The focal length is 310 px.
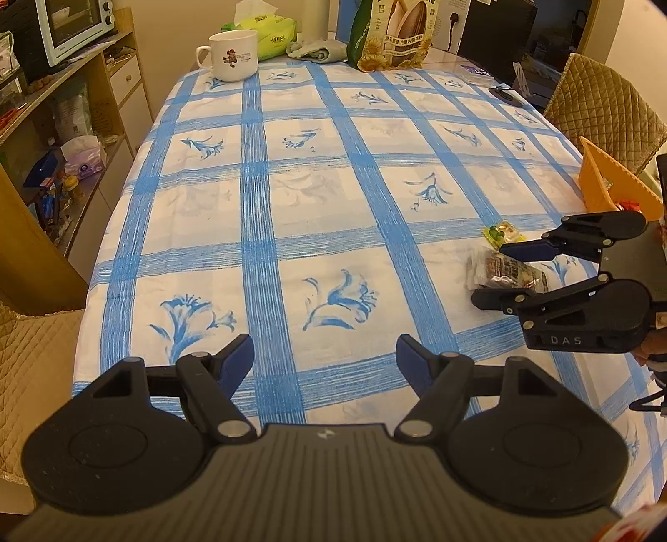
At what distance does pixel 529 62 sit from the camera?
226.1 cm

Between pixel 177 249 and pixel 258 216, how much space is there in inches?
3.02

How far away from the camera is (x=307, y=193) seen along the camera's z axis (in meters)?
0.289

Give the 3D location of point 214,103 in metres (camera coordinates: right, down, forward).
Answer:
(-0.165, -0.238, 0.398)

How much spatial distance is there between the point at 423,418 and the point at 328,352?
0.143 metres

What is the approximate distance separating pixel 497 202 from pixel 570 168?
0.266 meters

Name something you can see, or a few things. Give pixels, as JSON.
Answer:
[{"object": "orange container", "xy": [613, 184]}]

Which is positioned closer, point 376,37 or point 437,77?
point 376,37

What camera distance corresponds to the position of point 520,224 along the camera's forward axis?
0.291 metres

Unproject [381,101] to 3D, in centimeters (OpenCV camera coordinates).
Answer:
(8.6, -24.7, 42.5)

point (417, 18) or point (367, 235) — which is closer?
point (367, 235)

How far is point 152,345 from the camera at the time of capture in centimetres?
19.2

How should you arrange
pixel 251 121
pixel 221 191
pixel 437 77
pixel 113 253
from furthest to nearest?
pixel 437 77 → pixel 251 121 → pixel 221 191 → pixel 113 253

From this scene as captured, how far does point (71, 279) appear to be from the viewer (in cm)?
60.7

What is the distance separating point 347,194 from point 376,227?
4.7 centimetres

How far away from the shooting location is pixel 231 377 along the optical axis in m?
0.107

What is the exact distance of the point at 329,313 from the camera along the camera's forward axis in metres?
0.218

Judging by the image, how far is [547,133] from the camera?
0.462m
